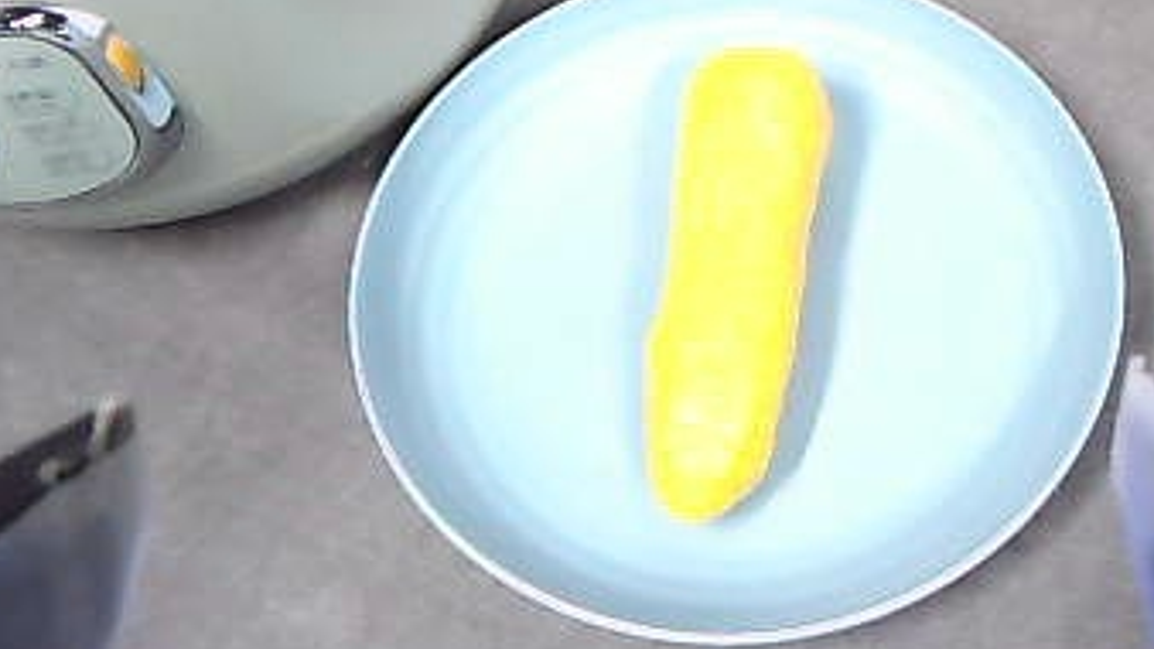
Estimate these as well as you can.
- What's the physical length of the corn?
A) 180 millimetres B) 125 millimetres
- B
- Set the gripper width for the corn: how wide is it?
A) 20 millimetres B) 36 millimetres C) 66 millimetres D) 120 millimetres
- B
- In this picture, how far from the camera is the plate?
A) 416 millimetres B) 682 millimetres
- A
